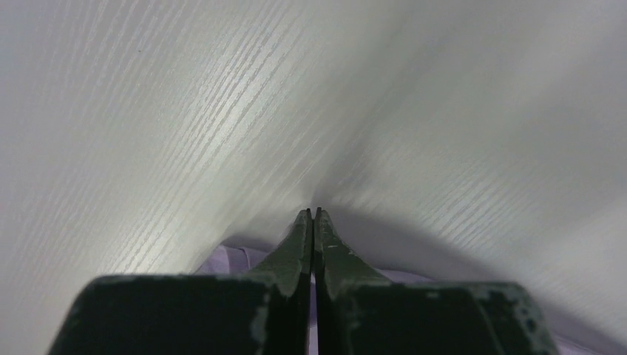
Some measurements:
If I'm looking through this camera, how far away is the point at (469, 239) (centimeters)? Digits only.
16.2

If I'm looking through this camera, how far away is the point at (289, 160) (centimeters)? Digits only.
14.8

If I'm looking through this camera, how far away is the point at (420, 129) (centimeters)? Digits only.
13.8

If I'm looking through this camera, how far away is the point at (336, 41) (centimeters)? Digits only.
12.5

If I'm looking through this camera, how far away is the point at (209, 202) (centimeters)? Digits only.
16.0

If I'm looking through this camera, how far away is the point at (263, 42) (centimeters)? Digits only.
12.7

